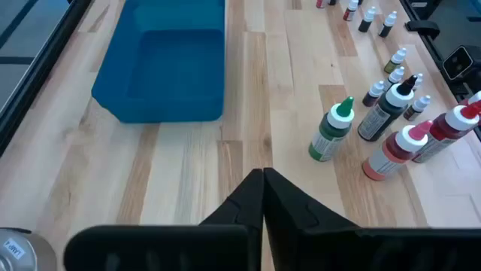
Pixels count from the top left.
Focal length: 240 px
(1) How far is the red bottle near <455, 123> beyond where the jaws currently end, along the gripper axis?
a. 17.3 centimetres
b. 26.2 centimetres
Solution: a
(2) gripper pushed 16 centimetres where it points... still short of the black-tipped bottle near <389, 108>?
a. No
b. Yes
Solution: b
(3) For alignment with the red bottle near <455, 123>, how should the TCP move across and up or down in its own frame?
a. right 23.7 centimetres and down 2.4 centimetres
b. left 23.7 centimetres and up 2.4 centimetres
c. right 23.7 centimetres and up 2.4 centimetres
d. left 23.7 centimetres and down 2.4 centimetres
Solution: a
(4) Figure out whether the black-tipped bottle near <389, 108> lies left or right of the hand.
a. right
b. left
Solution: a
